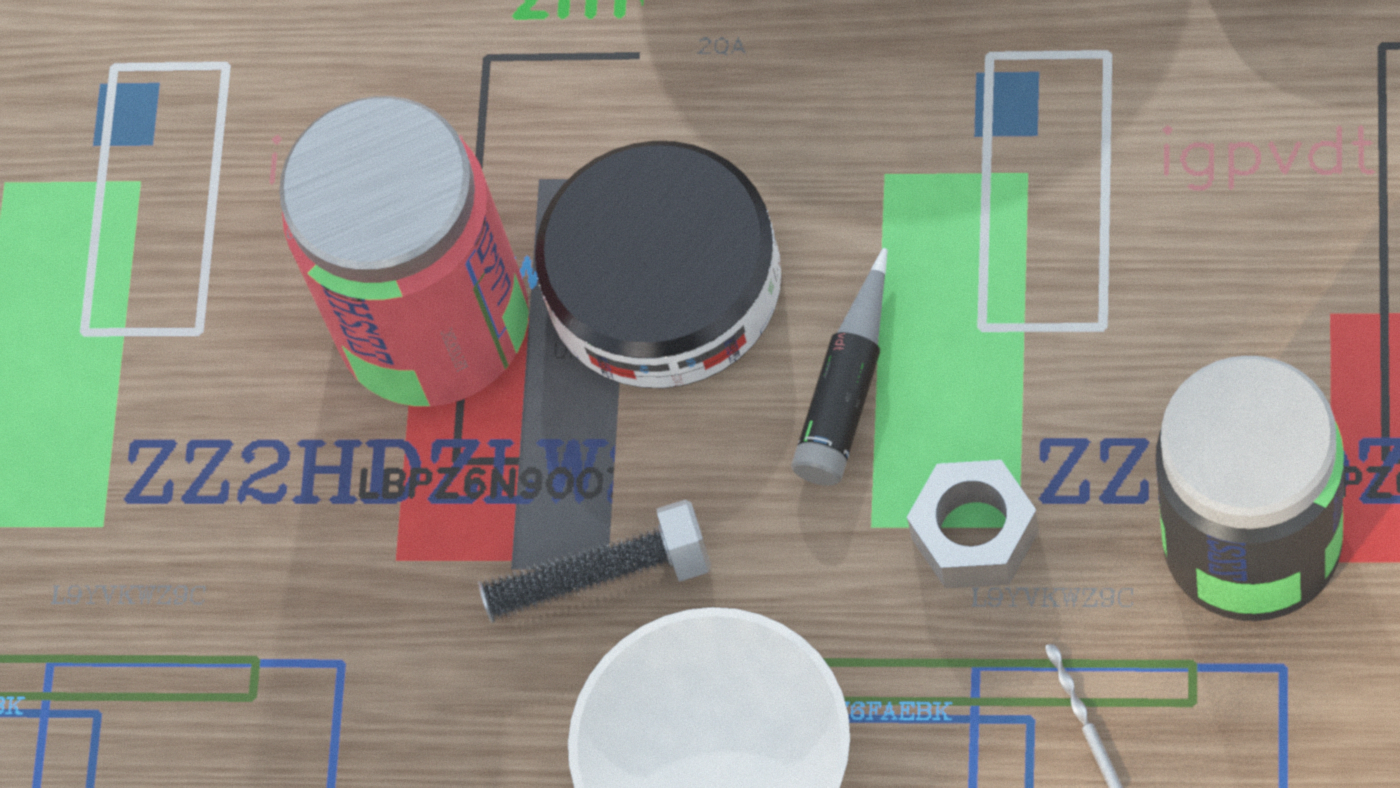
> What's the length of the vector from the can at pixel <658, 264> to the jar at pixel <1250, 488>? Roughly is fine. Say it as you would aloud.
Twenty-four centimetres.
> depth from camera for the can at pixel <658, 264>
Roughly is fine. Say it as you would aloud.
One hundred sixty-two centimetres.
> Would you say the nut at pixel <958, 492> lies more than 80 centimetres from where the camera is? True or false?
True.
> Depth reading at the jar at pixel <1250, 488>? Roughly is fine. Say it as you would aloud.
One hundred forty-nine centimetres.
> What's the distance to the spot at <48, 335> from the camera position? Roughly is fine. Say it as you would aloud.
One hundred sixty-eight centimetres.
